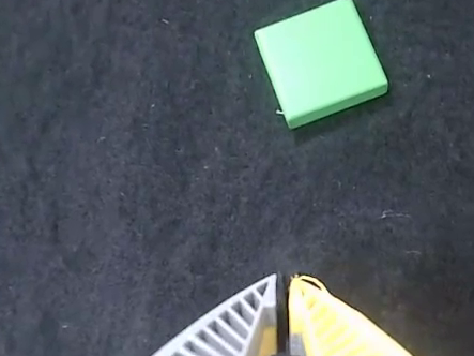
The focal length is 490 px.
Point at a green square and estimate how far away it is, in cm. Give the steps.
Location: (322, 61)
Edge pixels: (271, 81), (371, 43)
Size in the image = √((371 - 271)² + (81 - 43)²) = 107 px
Real size ≈ 3.5 cm
Depth = focal length × real size / size in the image = 490 × 3.5 / 107 = 16.0 cm
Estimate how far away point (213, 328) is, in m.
0.11
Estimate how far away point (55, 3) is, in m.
0.18
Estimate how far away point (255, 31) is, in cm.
17.0
